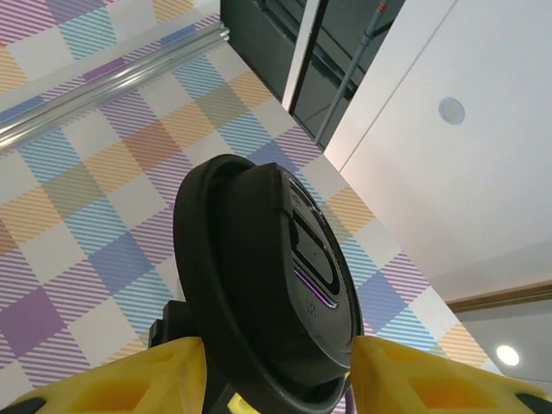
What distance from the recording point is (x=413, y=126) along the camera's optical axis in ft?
6.848

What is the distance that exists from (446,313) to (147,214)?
0.624 metres

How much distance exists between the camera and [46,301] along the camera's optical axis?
2.184 feet

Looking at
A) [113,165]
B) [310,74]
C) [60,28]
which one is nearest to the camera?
[60,28]

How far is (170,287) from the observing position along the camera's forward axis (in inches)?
27.67

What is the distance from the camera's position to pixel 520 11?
1.343m

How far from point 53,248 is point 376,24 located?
2.076 m

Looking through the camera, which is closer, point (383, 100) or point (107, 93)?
point (107, 93)

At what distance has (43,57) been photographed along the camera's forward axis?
669 millimetres

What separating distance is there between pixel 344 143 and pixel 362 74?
48.9cm

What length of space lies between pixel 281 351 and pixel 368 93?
2356mm

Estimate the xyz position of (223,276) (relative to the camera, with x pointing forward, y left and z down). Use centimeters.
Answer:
(9.2, 1.3, 1.7)

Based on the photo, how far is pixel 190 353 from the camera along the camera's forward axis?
0.261ft

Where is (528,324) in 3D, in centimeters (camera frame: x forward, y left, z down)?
(205.5, -138.1, 64.4)

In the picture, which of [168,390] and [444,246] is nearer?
[168,390]

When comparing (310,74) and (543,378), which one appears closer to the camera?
(543,378)

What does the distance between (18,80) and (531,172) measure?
71.92 inches

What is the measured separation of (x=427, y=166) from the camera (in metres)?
2.158

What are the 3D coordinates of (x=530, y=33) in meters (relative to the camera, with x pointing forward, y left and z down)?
(1.352, -0.904, -0.618)

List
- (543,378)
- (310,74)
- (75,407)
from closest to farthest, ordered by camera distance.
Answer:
(75,407) < (543,378) < (310,74)

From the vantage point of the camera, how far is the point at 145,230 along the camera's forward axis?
0.732 m

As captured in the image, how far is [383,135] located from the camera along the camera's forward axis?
2.342m

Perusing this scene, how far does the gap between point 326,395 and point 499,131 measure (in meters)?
1.854
